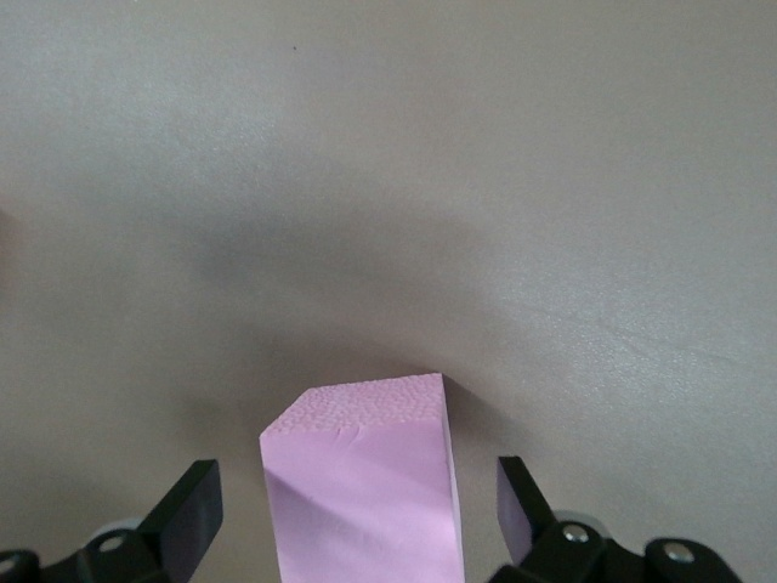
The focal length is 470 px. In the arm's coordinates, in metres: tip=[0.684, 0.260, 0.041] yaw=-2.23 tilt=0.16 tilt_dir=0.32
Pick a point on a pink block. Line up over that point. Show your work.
Pink block: at (366, 487)
Spot straight below the gripper: (360, 464)
Offset right in the image ≈ 0.006 m
Offset up in the image ≈ 0.002 m
Image right, in the arm's axes = (cos(yaw), sin(yaw)) = (cos(-2.23), sin(-2.23)) = (-0.612, -0.790)
Image up, in the arm's axes = (-sin(yaw), cos(yaw)) = (0.790, -0.612)
Move = offset right · image right + offset up · image up = 0.006 · (-0.612, -0.790) + 0.002 · (0.790, -0.612) = (-0.002, -0.006) m
Goal = tip + move = (0.684, 0.260) + (-0.002, -0.006) = (0.682, 0.254) m
Distance to move = √((-0.002)² + (-0.006)²) = 0.006 m
Already lined up (within 0.02 m)? 0.006 < 0.02, so yes
